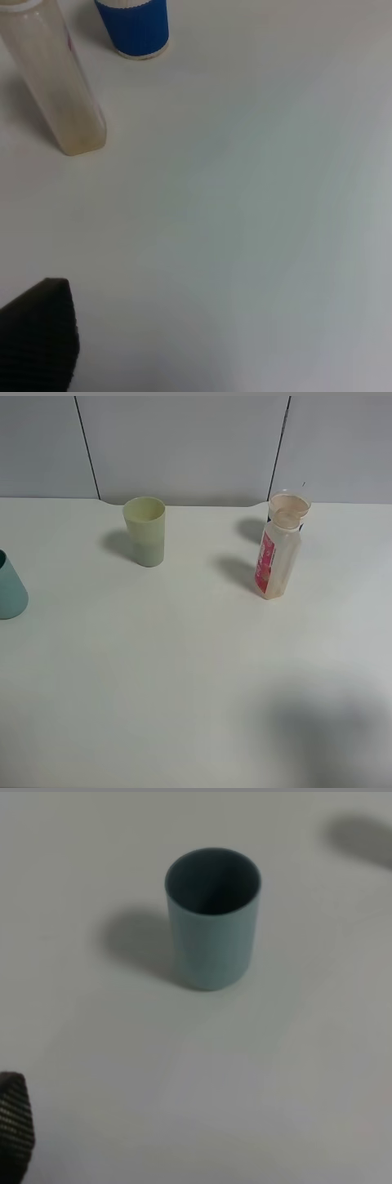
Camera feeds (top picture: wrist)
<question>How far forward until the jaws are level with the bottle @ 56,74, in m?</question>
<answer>0.258 m</answer>
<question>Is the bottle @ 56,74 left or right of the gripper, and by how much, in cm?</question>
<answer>14.6 cm to the left</answer>
